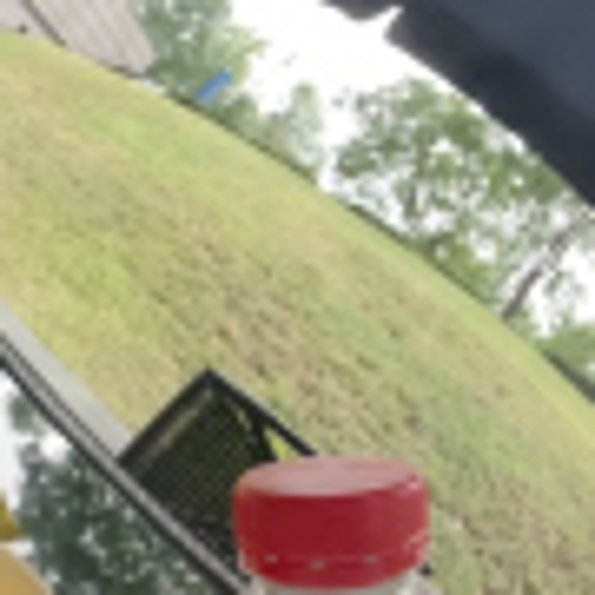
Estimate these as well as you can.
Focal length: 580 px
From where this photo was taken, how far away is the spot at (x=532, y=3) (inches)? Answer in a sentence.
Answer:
Relative to the camera, the spot at (x=532, y=3) sits at a depth of 56.6 in.
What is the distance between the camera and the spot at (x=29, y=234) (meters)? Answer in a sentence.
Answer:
Seen from the camera, the spot at (x=29, y=234) lies at a depth of 3.274 m.
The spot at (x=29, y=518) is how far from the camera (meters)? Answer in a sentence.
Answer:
Seen from the camera, the spot at (x=29, y=518) lies at a depth of 0.392 m.
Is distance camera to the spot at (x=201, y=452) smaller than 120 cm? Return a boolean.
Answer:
True
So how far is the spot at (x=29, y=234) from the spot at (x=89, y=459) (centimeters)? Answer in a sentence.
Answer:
As the crow flies, the spot at (x=29, y=234) to the spot at (x=89, y=459) is 309.9 cm.
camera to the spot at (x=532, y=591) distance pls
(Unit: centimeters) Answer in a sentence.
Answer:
From where the picture was taken, the spot at (x=532, y=591) is about 300.2 cm away.
